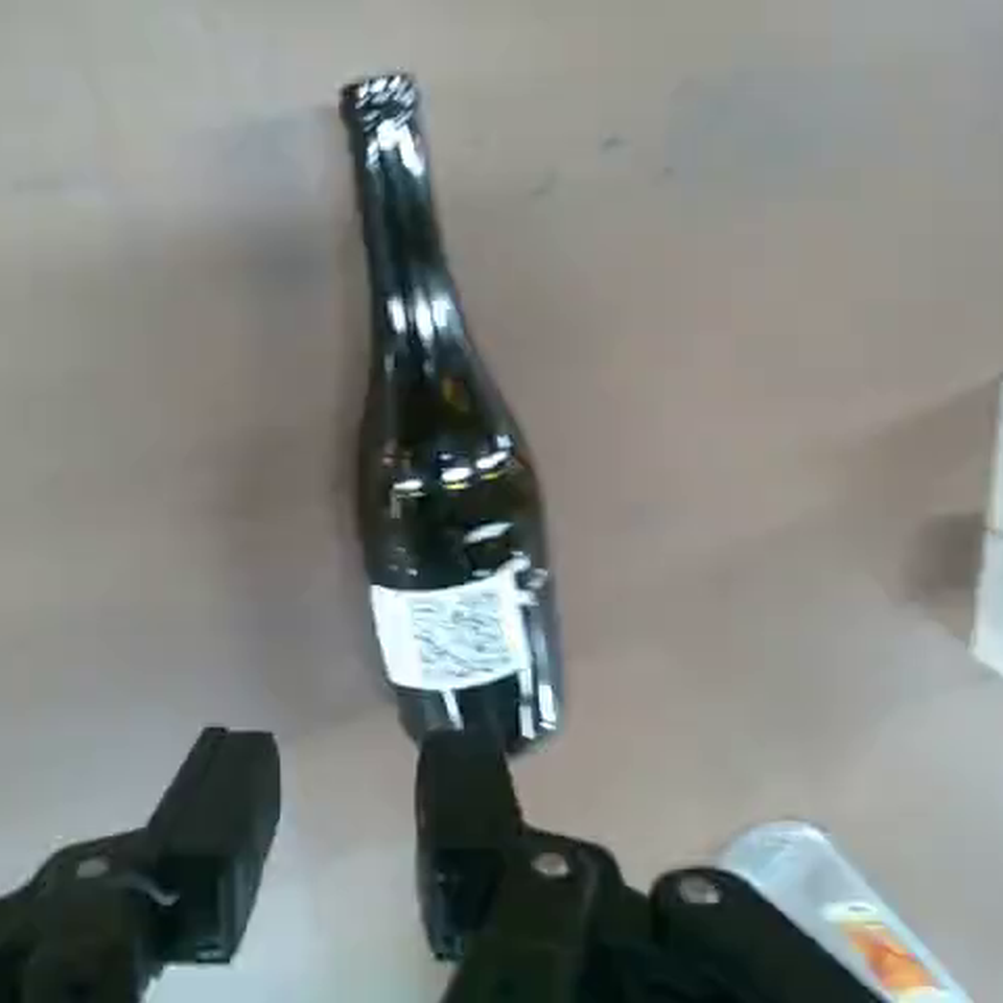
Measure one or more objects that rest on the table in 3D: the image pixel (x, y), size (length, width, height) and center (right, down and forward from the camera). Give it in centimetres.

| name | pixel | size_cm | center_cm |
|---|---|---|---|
| dark glass bottle | [450, 510] | [27.9, 7.9, 8.3] | [-2.7, -2.8, 35.1] |

